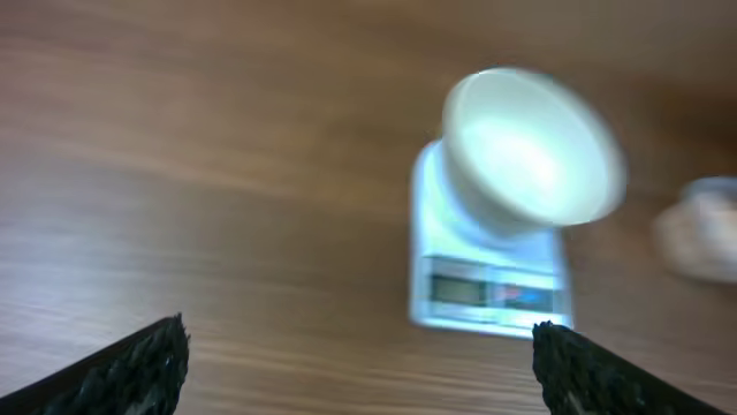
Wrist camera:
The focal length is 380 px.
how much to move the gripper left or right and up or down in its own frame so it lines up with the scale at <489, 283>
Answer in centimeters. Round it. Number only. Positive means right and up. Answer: (11, -14)
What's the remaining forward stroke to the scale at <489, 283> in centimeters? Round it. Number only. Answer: 21
